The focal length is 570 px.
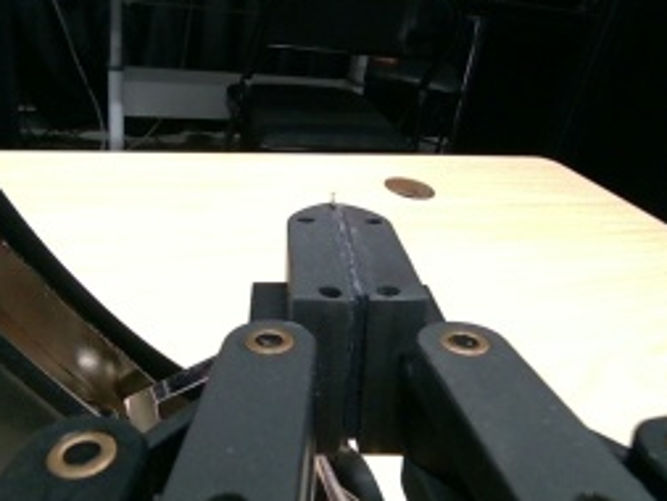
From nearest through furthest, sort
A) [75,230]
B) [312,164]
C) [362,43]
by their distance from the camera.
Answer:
1. [75,230]
2. [312,164]
3. [362,43]

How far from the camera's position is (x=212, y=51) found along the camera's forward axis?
207.9 cm

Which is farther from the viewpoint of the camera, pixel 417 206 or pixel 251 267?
pixel 417 206

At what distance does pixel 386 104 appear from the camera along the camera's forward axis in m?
1.971

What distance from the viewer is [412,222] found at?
0.494m

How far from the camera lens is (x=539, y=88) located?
153.6 centimetres

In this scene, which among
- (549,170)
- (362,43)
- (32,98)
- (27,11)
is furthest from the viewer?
(32,98)

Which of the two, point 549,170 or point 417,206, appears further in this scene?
point 549,170

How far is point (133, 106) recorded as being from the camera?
177.1 cm

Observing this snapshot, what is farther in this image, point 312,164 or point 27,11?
point 27,11

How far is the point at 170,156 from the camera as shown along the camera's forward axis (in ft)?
1.722

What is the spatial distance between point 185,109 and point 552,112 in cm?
111.0

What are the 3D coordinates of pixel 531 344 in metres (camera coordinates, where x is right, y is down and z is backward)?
(0.124, 0.059, -0.371)

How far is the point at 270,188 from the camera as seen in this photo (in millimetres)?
503

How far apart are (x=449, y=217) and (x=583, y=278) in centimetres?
12.0

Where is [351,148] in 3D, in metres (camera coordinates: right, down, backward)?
(0.039, -0.231, -1.313)

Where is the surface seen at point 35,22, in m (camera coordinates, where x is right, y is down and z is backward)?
(-0.992, -0.759, -1.838)

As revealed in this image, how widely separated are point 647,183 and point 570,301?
1171 mm

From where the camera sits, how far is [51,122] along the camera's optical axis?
6.644 ft

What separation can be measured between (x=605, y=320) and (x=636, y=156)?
1.203 meters

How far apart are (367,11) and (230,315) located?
1030 millimetres

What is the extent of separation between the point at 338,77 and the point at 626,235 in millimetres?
1555

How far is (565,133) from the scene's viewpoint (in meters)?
1.521
